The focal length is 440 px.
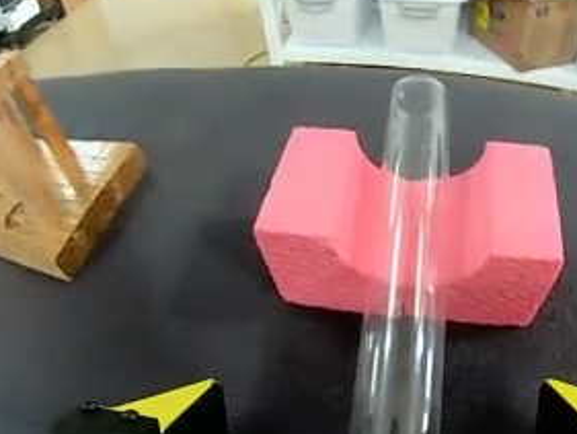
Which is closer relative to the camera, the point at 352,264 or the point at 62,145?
the point at 352,264

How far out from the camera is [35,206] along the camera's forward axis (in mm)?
155

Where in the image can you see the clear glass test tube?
(389, 373)

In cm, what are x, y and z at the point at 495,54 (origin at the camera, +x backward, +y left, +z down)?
(-126.9, -66.9, -56.1)

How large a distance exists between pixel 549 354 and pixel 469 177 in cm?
6.0

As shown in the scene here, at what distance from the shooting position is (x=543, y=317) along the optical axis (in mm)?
117

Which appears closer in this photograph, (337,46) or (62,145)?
(62,145)

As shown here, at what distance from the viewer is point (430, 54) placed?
1.323 meters

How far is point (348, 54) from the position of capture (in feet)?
4.654

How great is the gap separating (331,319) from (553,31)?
1.400m

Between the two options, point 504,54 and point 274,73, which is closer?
point 274,73

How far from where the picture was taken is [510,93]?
0.641 ft

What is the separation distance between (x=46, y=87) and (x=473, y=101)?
0.313 metres

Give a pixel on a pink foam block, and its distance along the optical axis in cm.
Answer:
(481, 237), 10.0 cm

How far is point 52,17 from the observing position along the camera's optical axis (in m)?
3.137

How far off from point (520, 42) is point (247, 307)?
1345 millimetres

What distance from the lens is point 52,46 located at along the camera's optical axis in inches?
107.04

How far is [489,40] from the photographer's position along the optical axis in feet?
4.164

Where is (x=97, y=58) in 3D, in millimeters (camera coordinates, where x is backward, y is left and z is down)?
(-2306, 1186, -923)
